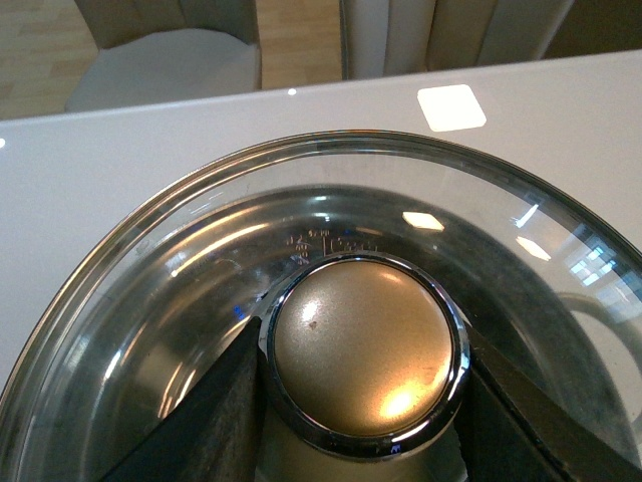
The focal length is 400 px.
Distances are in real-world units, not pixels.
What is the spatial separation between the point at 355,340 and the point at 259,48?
117.2 cm

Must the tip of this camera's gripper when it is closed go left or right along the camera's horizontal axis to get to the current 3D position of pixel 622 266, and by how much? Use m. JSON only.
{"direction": "right", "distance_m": 0.113}

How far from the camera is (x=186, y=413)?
67 millimetres

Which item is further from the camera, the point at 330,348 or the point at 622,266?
the point at 622,266

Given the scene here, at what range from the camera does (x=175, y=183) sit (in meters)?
0.188

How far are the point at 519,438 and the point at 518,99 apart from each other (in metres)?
0.513

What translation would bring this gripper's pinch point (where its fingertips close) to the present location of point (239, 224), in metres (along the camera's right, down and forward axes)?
(-0.049, -0.033, 0.096)

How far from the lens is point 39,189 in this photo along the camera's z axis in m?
0.431

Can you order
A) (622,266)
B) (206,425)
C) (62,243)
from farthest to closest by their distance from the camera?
(62,243) → (622,266) → (206,425)

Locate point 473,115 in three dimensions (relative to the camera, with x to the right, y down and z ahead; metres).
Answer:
(0.183, -0.156, 0.474)

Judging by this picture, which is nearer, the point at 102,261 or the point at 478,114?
the point at 102,261

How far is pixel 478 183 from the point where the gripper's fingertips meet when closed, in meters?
0.119

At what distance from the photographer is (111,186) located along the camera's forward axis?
1.410 ft

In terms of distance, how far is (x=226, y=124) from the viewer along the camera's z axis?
0.475 meters

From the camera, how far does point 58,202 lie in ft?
1.379

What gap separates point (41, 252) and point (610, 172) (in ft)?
1.921

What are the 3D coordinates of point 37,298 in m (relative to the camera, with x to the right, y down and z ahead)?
(-0.255, 0.046, 0.359)

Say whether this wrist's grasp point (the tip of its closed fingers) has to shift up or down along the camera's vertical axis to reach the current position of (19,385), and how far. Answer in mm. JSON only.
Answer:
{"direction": "down", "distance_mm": 27}

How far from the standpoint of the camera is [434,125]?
0.466 metres

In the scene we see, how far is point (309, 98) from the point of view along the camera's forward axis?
49.5cm

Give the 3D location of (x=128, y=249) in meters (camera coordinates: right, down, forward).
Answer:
(-0.084, 0.001, 0.175)

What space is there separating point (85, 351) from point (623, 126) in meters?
0.566

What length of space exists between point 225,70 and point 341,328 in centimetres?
107.9

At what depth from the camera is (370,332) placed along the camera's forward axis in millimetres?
85

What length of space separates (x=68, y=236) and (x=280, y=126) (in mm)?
254

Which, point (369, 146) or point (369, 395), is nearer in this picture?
point (369, 395)

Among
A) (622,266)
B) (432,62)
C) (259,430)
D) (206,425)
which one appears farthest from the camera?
(432,62)
